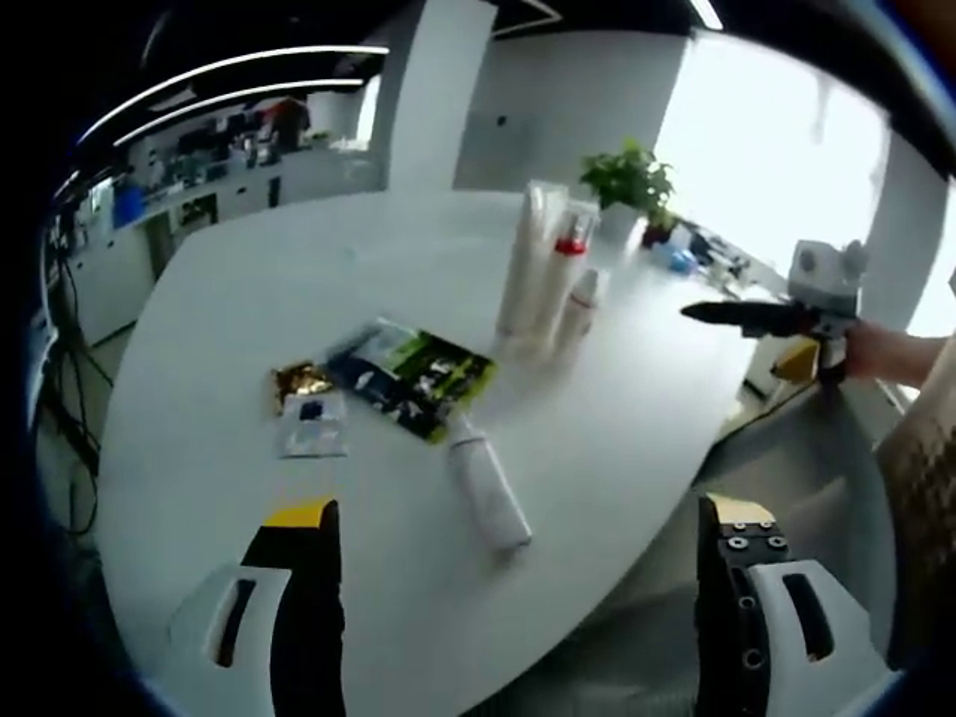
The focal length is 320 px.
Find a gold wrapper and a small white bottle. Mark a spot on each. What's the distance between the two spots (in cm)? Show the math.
Gold wrapper: pixel (303, 380), depth ≈ 25.5 cm
Small white bottle: pixel (475, 466), depth ≈ 20.6 cm
Gap in the image plane ≈ 18.0 cm
Depth gap = 25.5 - 20.6 = 4.9 cm
Distance = sqrt(gap in the image plane^2 + depth gap^2) = sqrt(18.0^2 + 4.9^2) = 18.7 cm
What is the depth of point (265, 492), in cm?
16.8
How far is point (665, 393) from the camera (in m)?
0.357
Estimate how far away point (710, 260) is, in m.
1.026
